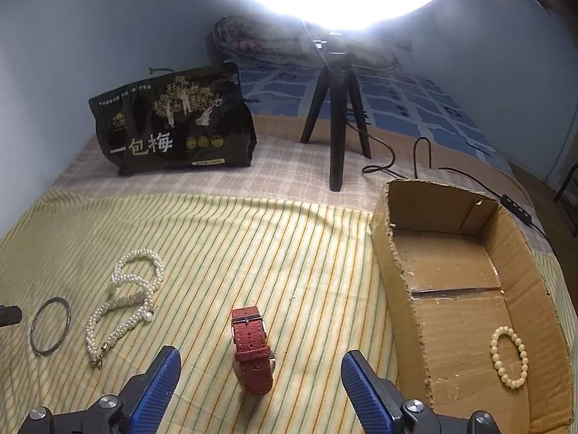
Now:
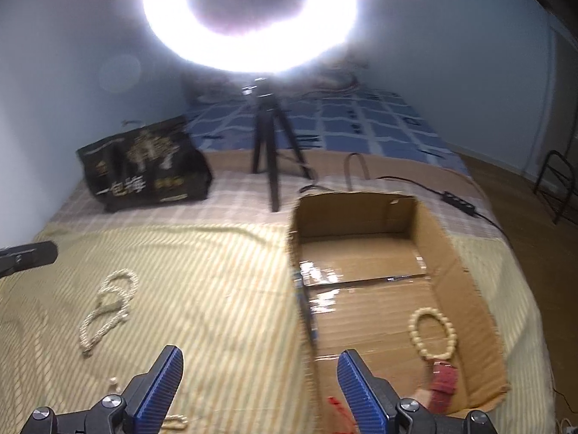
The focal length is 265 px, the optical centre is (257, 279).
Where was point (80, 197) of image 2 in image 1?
[89, 158]
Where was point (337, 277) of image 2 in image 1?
[423, 283]
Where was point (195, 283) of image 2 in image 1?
[246, 275]
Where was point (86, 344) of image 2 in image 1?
[95, 350]
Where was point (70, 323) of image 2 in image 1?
[72, 317]
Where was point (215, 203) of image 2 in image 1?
[262, 172]
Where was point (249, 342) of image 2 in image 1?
[325, 363]
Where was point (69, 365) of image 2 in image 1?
[73, 376]
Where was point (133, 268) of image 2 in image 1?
[157, 248]
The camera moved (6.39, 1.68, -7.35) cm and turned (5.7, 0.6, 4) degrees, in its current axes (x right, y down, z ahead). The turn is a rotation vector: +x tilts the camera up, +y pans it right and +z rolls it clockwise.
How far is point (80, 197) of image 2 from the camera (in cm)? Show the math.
Same point in image 1: (89, 158)
Lens distortion: too large to triangulate
Depth ≈ 53.3 cm
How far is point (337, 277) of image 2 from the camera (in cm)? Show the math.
Same point in image 1: (423, 283)
Lens distortion: too large to triangulate
Depth ≈ 28.9 cm
